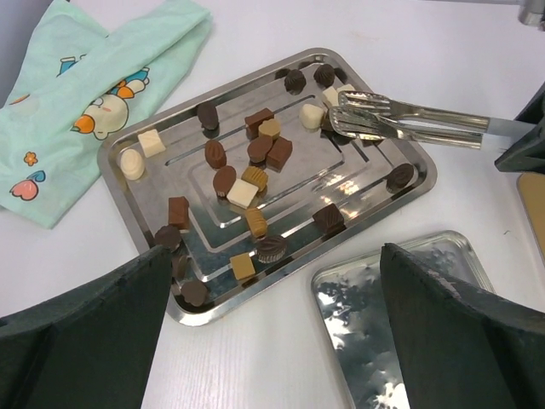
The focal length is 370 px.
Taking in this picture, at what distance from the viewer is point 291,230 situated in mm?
411

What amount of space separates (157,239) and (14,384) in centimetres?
34.0

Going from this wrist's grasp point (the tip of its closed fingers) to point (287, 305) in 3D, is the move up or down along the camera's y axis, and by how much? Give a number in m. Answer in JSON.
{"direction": "down", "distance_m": 0.085}

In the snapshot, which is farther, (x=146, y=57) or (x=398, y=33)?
(x=398, y=33)

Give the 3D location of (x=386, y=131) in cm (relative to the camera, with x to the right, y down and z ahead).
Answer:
(10.5, -6.7, 33.8)

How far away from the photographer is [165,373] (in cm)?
35.2

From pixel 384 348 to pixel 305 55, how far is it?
38.7 cm

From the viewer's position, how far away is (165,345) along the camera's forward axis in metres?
0.362

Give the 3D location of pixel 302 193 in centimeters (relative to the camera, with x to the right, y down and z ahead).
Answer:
(3.5, -1.2, 43.1)

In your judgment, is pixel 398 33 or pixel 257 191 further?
pixel 398 33

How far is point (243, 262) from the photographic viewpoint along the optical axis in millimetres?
379

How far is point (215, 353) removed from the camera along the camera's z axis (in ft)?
1.178

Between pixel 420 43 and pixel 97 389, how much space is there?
58.8 centimetres

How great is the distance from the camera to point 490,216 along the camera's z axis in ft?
1.381

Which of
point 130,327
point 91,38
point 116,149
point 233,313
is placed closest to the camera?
point 130,327

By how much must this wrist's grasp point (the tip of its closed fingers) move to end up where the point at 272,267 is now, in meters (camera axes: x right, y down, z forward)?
(-0.001, 0.049, 0.243)

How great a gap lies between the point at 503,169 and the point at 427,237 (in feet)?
0.389

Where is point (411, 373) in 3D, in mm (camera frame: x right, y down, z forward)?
(43, 52, 112)

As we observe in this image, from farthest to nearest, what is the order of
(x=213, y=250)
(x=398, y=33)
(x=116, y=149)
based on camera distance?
1. (x=398, y=33)
2. (x=116, y=149)
3. (x=213, y=250)

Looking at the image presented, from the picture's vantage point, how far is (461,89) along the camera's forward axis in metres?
0.499

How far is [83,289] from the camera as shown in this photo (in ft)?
0.323

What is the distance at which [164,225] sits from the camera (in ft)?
1.347

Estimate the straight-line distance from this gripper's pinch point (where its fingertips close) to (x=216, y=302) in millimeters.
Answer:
248

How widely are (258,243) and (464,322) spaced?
0.320 metres

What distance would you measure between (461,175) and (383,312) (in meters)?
0.199

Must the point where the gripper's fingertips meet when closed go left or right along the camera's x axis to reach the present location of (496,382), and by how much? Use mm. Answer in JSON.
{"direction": "right", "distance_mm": 41}

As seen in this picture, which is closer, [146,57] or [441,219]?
[441,219]
